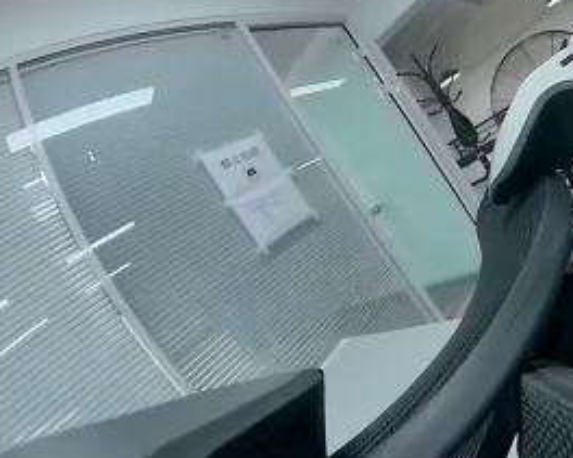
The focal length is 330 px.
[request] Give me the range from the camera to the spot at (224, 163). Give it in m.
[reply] ~1.46m
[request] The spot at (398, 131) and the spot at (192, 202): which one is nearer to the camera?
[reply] the spot at (192, 202)
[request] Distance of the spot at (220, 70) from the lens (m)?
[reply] ~1.58m
